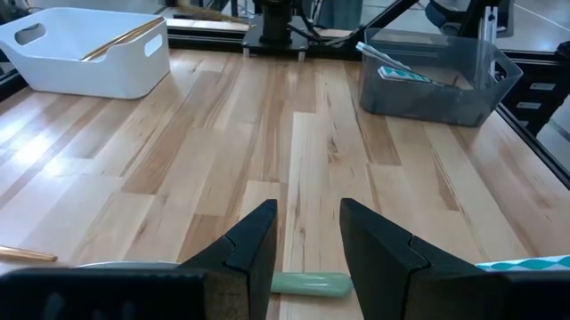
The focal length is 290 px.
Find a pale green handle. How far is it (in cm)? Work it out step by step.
Position in the image: (315, 284)
Edge pixels: (311, 295), (312, 273)
Apparent size = sqrt((312 - 311)**2 + (295 - 273)**2) = 22 px
True size ~ 1.6 cm
Distance = focal length * true size / apparent size = 290 * 1.6 / 22 = 21.1 cm
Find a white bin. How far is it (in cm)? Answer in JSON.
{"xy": [121, 75], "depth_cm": 38.9}
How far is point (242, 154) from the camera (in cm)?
34.4
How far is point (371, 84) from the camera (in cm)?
39.7
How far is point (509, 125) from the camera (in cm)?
41.9
